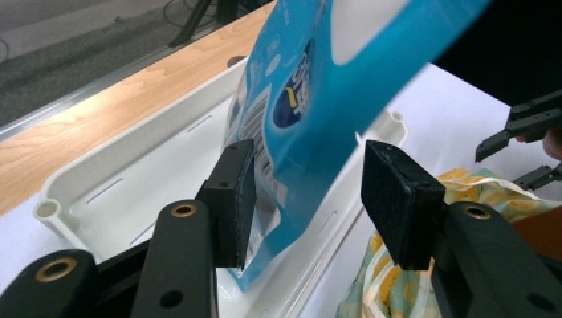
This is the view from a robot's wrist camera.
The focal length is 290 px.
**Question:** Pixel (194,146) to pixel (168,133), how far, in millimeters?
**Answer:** 29 millimeters

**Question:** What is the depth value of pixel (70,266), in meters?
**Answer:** 0.056 meters

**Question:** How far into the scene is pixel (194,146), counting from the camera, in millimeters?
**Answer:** 302 millimeters

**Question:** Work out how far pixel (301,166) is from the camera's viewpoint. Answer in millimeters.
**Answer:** 102 millimeters

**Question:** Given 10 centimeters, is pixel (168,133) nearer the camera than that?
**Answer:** No

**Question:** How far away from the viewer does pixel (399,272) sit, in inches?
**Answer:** 9.6 inches

